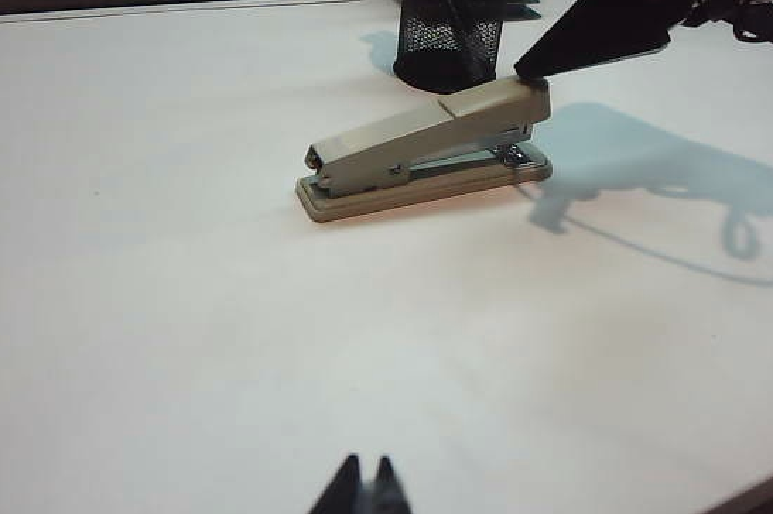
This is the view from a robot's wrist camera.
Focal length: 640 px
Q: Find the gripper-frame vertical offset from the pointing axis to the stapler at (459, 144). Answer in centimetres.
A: 5.9 down
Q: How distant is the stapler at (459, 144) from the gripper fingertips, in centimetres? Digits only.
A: 28.5
